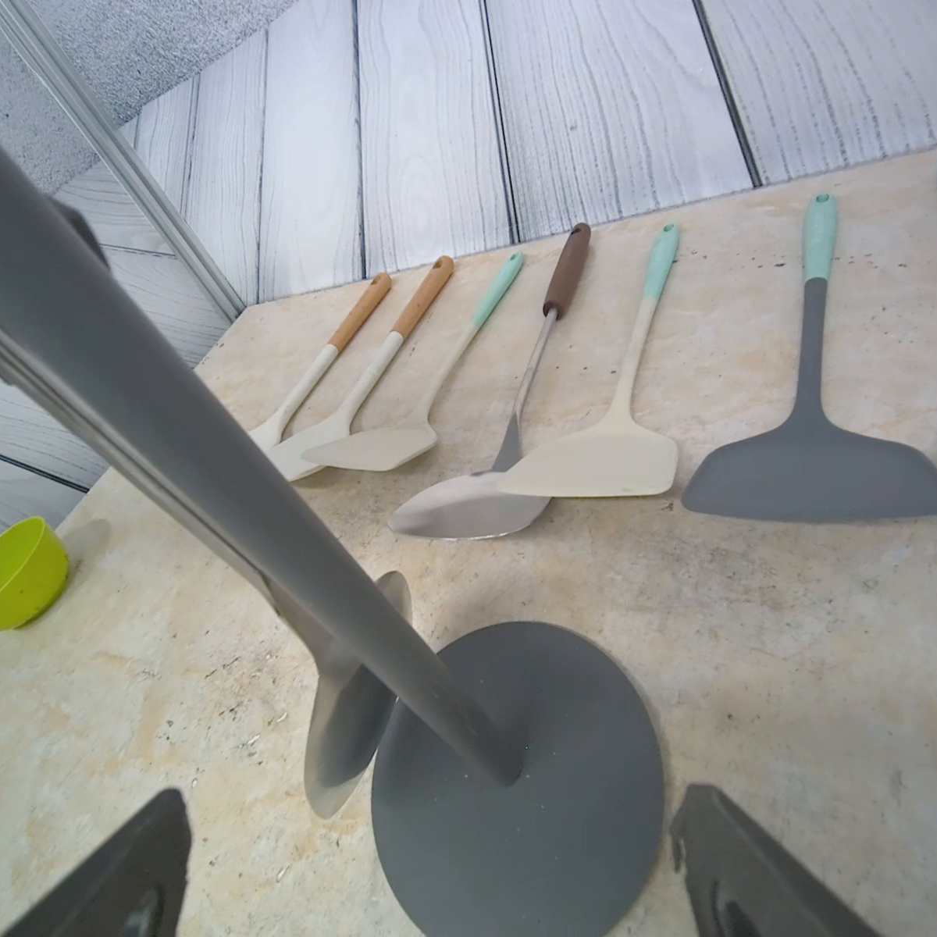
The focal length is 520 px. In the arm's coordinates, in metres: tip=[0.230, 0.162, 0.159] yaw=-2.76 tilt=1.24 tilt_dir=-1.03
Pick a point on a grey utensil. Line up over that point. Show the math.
Grey utensil: at (810, 470)
Going straight down, the gripper lands at: (606, 911)
Offset right in the picture ~ 0.127 m
Offset up in the picture ~ 0.144 m
Picture right, in the arm's axes = (cos(yaw), sin(yaw)) = (cos(-2.76), sin(-2.76)) = (-0.928, -0.372)
Picture up, in the arm's axes = (-sin(yaw), cos(yaw)) = (0.372, -0.928)
Move = offset right * picture right + offset up * picture up = 0.127 * (-0.928, -0.372) + 0.144 * (0.372, -0.928) = (-0.064, -0.181) m
New position = tip + move = (0.230, 0.162) + (-0.064, -0.181) = (0.166, -0.019) m
Length of the move = sqrt((-0.064)**2 + (-0.181)**2) = 0.192 m
Lined up before the move (within 0.02 m)? 0.192 >= 0.02, so no
